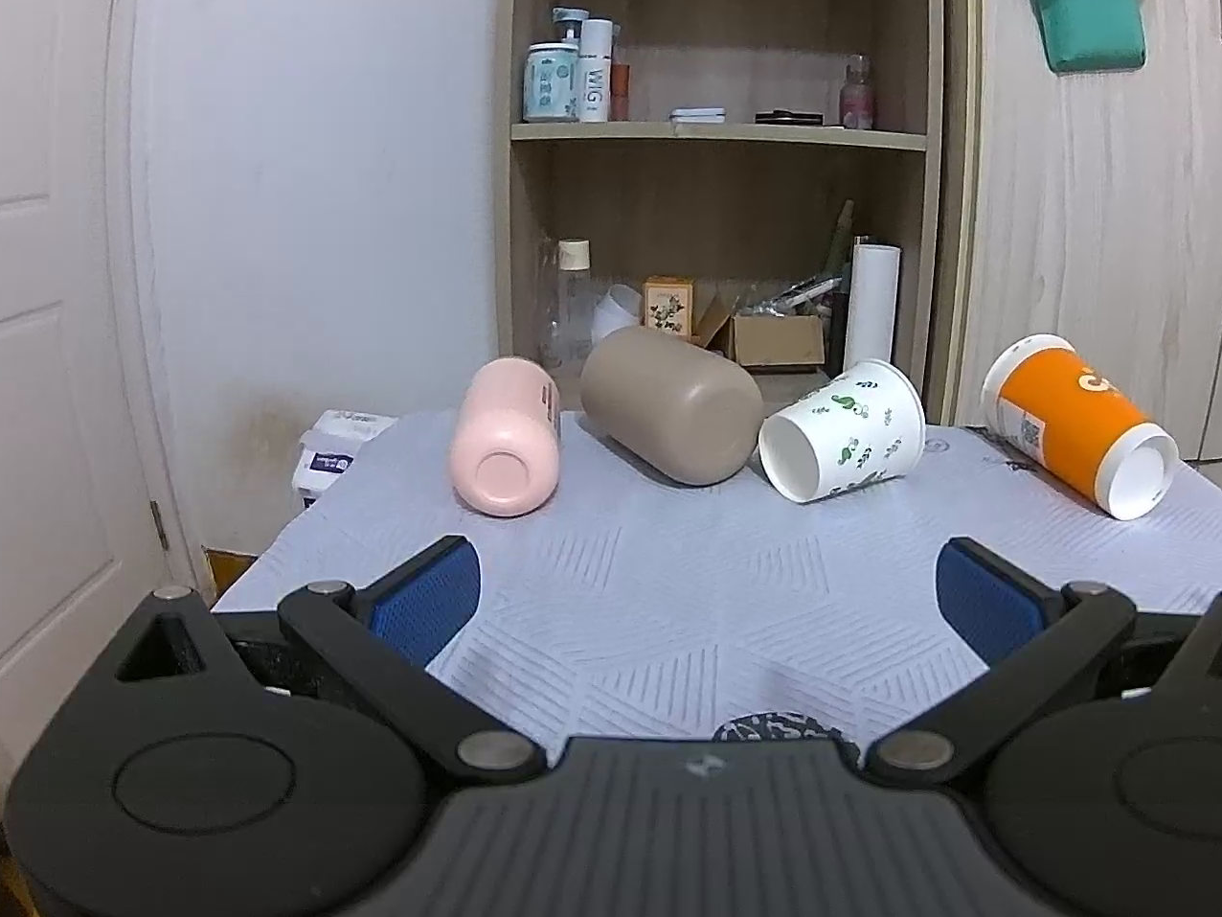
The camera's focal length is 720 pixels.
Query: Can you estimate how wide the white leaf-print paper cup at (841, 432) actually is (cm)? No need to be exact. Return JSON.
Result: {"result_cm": 6}
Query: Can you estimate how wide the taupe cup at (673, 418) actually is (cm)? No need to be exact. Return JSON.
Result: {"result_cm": 7}
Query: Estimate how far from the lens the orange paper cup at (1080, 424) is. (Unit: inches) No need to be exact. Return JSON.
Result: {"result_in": 15}
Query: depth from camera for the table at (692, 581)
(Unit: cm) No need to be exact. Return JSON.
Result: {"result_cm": 32}
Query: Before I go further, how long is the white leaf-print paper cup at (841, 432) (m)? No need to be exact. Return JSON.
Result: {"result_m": 0.10}
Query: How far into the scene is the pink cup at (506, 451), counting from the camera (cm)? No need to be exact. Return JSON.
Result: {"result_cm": 35}
